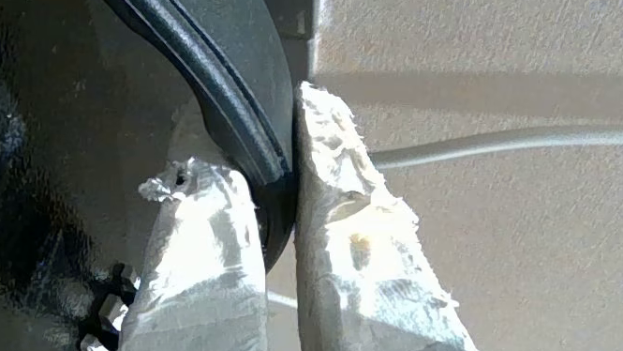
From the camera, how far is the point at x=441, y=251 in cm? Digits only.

42.8

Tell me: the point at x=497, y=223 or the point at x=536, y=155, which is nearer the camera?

point at x=536, y=155

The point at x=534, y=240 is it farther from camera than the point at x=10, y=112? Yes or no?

Yes

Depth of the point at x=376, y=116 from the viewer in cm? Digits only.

33.1

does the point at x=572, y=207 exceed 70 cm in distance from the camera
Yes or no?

No

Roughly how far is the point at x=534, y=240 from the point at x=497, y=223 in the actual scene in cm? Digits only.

2.8

